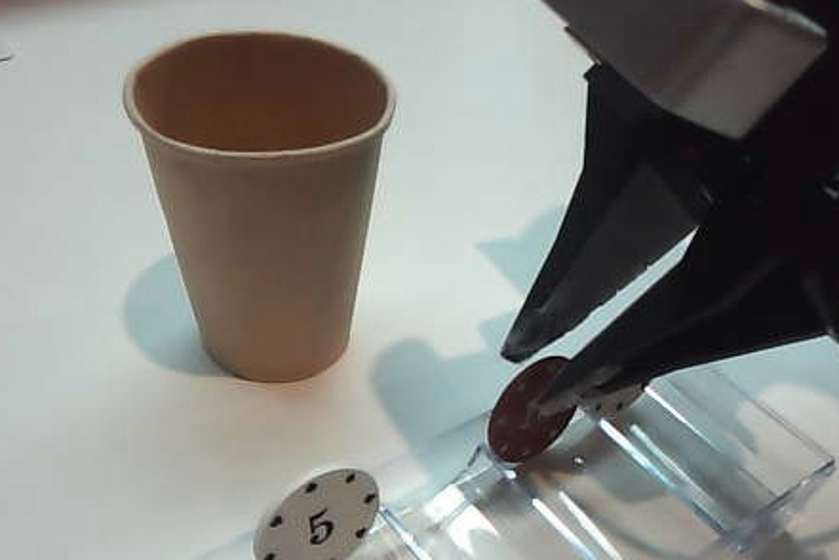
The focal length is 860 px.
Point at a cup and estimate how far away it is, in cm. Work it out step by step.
Position in the image: (263, 126)
Endpoints: (237, 33), (342, 352)
Size in the image = √((342 − 237)² + (352 − 33)²) = 336 px
True size ≈ 10.4 cm
Depth = focal length × true size / size in the image = 860 × 10.4 / 336 = 26.6 cm
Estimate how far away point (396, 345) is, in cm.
31.3
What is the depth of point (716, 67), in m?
0.171
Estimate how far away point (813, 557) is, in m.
0.270
